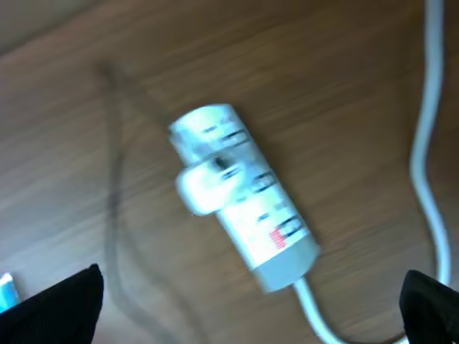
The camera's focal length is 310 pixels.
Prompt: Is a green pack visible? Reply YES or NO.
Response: NO.

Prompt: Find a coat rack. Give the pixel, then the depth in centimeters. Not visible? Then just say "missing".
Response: missing

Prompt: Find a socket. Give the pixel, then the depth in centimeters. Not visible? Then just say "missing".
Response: 246,216, 31 centimetres

